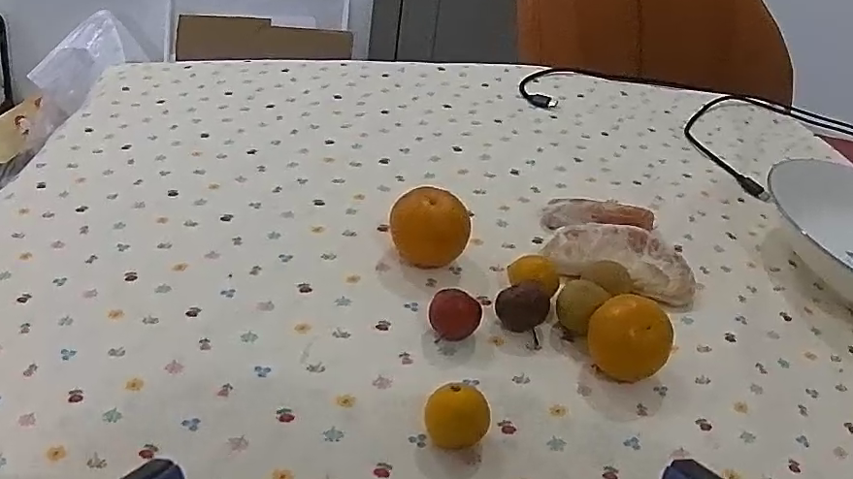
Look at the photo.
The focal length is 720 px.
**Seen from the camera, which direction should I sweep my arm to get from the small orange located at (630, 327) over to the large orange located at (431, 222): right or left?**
Left

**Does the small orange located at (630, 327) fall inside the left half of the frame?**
No

